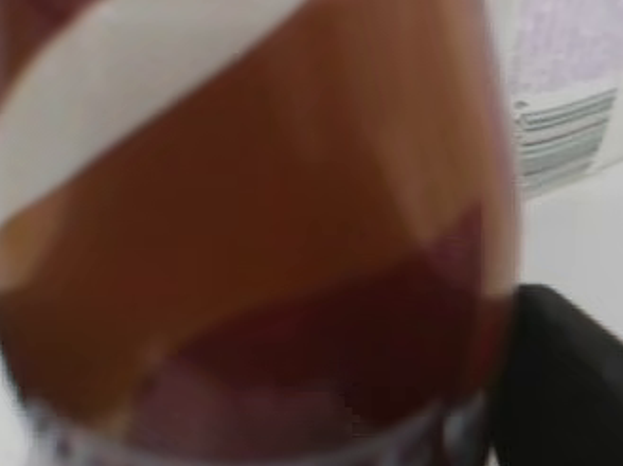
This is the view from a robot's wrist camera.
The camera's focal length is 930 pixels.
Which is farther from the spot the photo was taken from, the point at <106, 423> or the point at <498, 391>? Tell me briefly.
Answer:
The point at <498, 391> is farther.
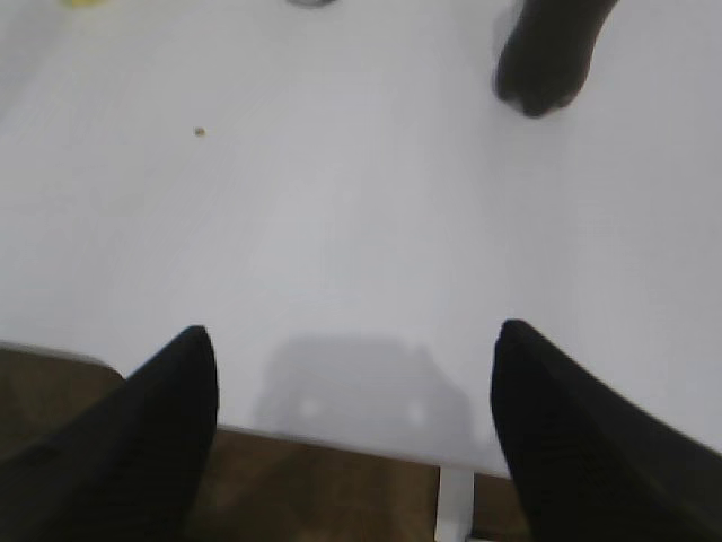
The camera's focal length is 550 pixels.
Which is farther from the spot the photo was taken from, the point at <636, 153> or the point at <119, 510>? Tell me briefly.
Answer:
The point at <636, 153> is farther.
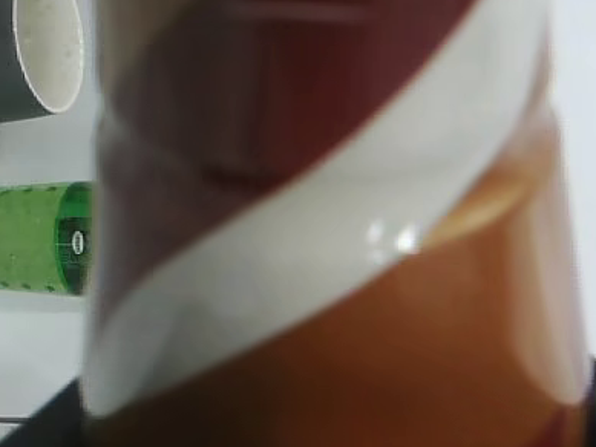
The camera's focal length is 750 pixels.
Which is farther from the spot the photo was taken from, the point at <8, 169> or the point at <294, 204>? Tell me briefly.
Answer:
The point at <8, 169> is farther.
